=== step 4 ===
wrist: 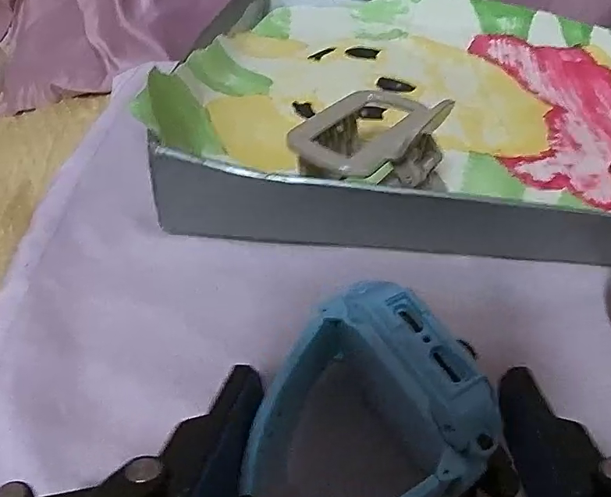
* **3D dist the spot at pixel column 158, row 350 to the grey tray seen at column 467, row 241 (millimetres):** 111
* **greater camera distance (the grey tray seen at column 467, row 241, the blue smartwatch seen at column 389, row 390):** grey tray
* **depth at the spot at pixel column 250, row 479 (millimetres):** 92
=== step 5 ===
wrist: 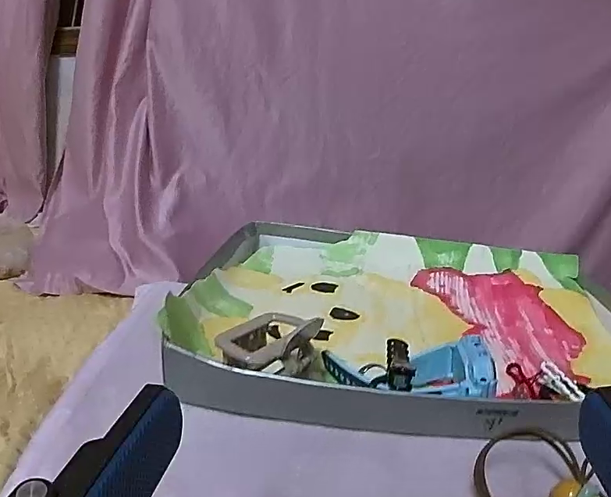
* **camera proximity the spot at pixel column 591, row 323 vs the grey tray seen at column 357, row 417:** grey tray seen at column 357, row 417
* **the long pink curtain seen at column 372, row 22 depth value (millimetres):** 978
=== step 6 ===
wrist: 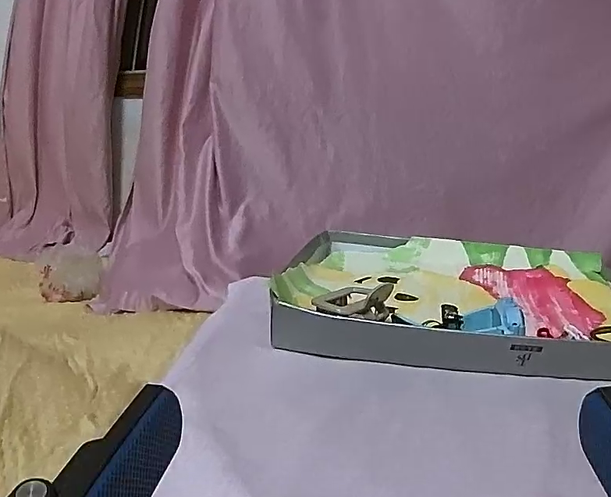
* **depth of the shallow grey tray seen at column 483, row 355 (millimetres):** 308
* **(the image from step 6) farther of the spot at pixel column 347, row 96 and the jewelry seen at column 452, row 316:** spot at pixel column 347, row 96
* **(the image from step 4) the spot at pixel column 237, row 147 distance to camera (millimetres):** 200
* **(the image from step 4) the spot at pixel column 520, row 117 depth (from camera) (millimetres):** 256
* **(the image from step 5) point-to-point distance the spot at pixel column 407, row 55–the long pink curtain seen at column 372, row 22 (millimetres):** 109
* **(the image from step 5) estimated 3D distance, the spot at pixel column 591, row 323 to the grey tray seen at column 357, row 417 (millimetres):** 274
